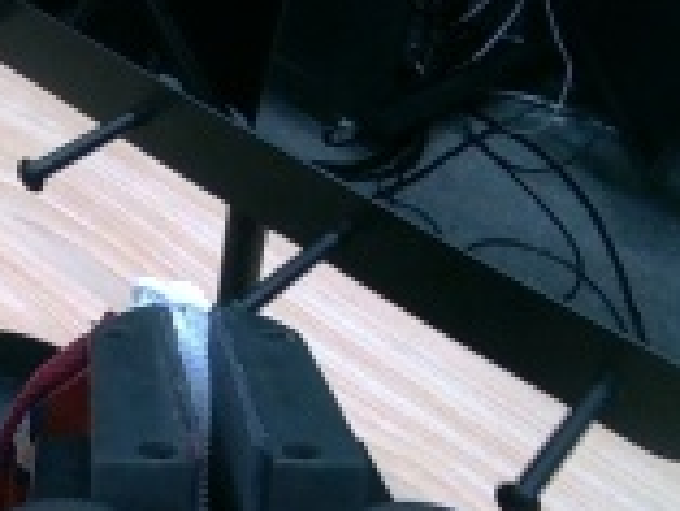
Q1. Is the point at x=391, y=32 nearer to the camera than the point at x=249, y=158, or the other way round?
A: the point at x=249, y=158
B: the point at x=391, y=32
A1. A

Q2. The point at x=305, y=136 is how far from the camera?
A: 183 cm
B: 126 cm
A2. A

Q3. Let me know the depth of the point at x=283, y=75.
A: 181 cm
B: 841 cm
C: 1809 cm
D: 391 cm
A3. A

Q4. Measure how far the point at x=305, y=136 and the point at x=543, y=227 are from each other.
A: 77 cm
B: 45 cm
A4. B

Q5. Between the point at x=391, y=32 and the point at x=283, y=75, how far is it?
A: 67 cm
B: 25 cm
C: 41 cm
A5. B

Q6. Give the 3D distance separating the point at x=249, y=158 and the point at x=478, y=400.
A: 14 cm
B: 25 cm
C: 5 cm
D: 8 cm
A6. B

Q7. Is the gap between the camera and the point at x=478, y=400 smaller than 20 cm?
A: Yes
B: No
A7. B

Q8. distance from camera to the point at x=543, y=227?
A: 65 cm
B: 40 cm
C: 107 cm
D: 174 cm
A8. D

